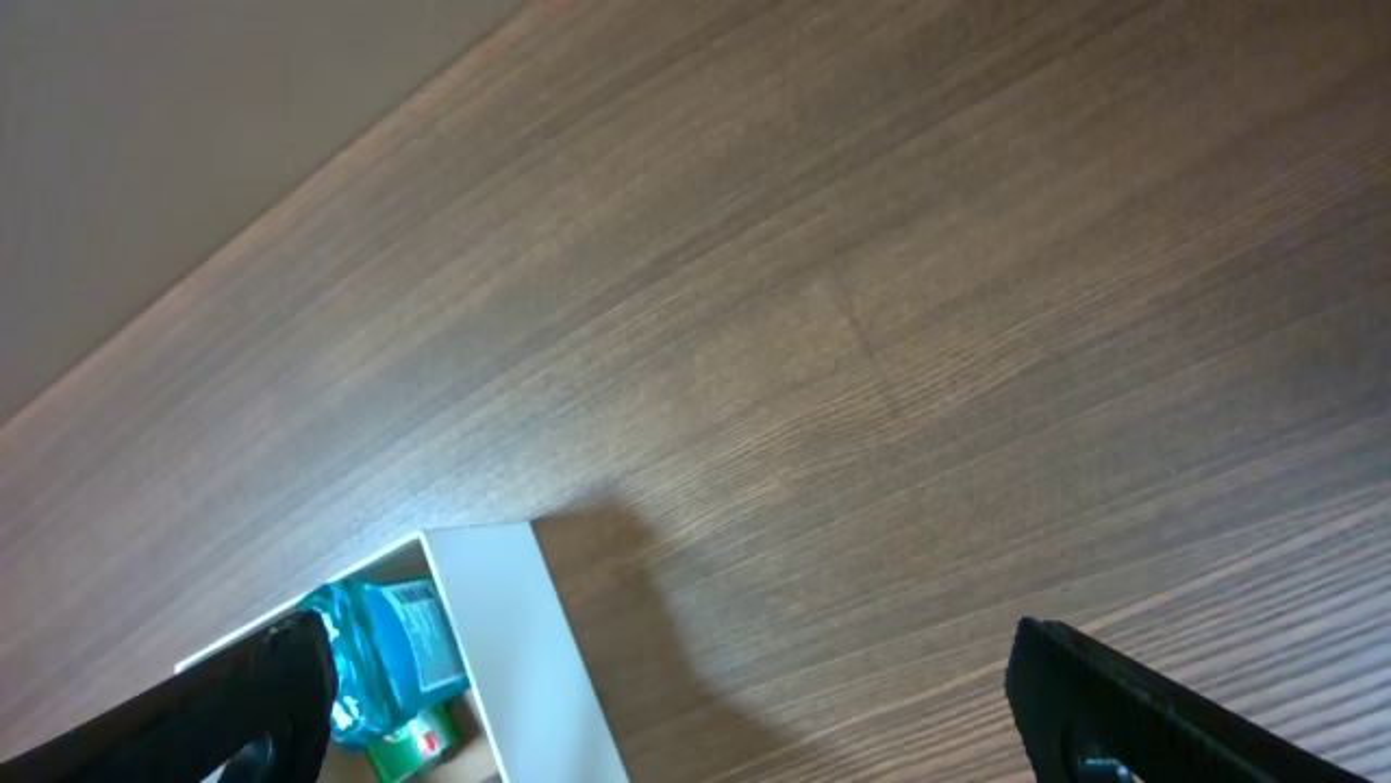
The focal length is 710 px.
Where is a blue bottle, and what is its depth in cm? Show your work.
Location: (398, 662)
Edges: (371, 585), (403, 722)
Size in pixels = sqrt((403 - 371)^2 + (722 - 585)^2) = 141 px
Real size: about 6.7 cm
Depth = focal length * real size / size in pixels = 710 * 6.7 / 141 = 33.7 cm
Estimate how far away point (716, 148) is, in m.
0.432
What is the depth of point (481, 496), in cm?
45.6
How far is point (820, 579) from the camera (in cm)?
37.9
